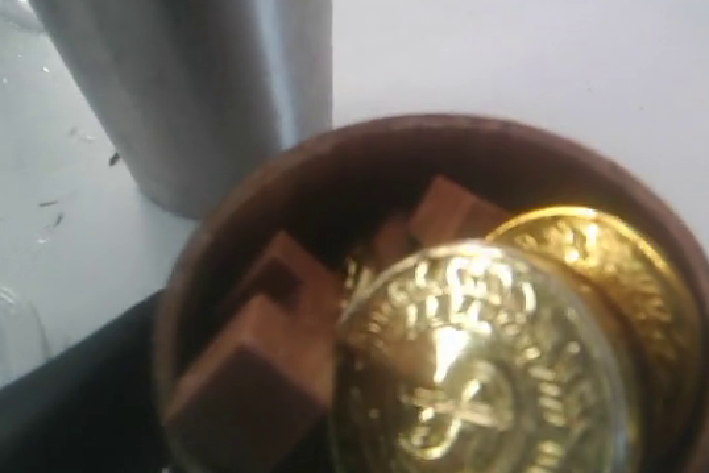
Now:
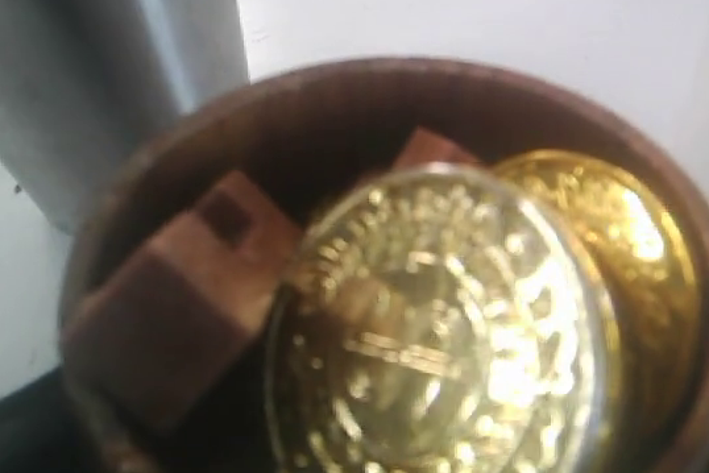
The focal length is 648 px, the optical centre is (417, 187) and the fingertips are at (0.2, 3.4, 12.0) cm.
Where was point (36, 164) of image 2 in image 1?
[145, 142]
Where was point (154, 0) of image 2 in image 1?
[271, 12]
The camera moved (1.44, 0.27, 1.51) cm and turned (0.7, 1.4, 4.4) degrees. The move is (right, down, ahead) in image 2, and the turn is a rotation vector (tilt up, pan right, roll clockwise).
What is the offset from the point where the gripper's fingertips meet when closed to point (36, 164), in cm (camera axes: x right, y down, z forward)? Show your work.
In image 1: (145, 142)
Lens distortion: small
With the camera's turn undone = (145, 142) rotated by (-0.7, -1.4, -4.4) degrees = (124, 171)
Parallax in x = 124 - 36 = 88 px
Pixels from centre = 124 - 417 = -293 px
Depth = (focal length * move right - pixels from centre * move ahead) / parallax = (648 * 1.44 - (-293) * 1.51) / 88 = (933.12 - (-442.43)) / 88 = 1375.55 / 88 = 15.6 cm
Right of the camera = (x - centre x) * depth / focal length = (36 - 417) * 15.6 / 648 = -9.2 cm
Down from the camera = (y - centre y) * depth / focal length = (164 - 187) * 15.6 / 648 = -0.6 cm
From the fingertips = (right, down, depth) - fingertips = (-9.2, -0.6, 15.6) - (0.2, 3.4, 12.0) = (-9.4, -4.0, 3.6) cm
If I closed now, would that point be between the fingertips? no
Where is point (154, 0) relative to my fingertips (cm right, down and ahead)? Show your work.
In image 1: (271, 12)
Lens distortion: small
With the camera's turn undone = (271, 12) rotated by (-0.7, -1.4, -4.4) degrees = (242, 32)
Parallax in x = 242 - 154 = 88 px
Pixels from centre = 242 - 417 = -175 px
Depth = (focal length * move right - pixels from centre * move ahead) / parallax = (648 * 1.44 - (-175) * 1.51) / 88 = (933.12 - (-264.25)) / 88 = 1197.37 / 88 = 13.6 cm
Right of the camera = (x - centre x) * depth / focal length = (154 - 417) * 13.6 / 648 = -5.5 cm
Down from the camera = (y - centre y) * depth / focal length = (0 - 187) * 13.6 / 648 = -3.9 cm
From the fingertips = (right, down, depth) - fingertips = (-5.5, -3.9, 13.6) - (0.2, 3.4, 12.0) = (-5.7, -7.3, 1.6) cm
If I closed now, would that point be between the fingertips? no
